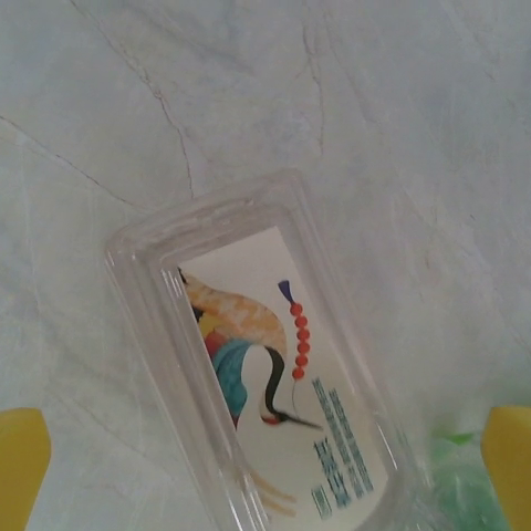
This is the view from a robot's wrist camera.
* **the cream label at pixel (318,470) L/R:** Right
